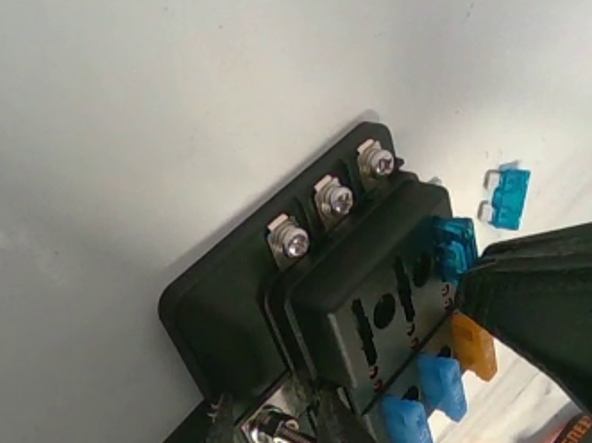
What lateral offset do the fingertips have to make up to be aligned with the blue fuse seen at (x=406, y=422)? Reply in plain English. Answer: Probably 4 centimetres right.
